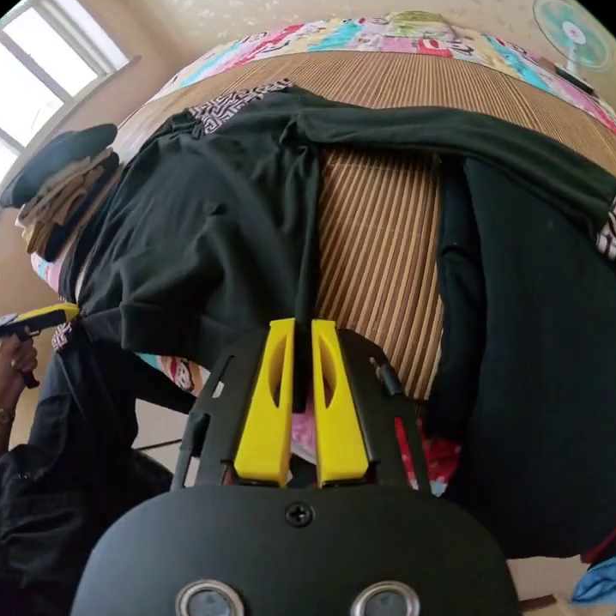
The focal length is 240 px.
(1) Which is closer to the camera if you compare the spot at (437, 420) and the spot at (279, 258)?
Solution: spot at (437, 420)
(2) Please report the distance between the lens and the spot at (288, 248). (in mm) A rough figure will do. Digits only.
Solution: 297
(3) How far does the spot at (181, 141) lie from the point of view of this shot? (in mm) A rough figure will do. Digits only.
Solution: 487
(4) What's the camera's distance to the spot at (94, 285)? (in mm) A rough figure will do. Digits only.
Solution: 403
(5) Which sits closer to the camera, the spot at (412, 292) or the spot at (268, 160), in this frame?
Solution: spot at (412, 292)
(6) how far between the spot at (279, 258) and the spot at (181, 141)
(in mm) A rough figure will do. Digits only.
Solution: 503
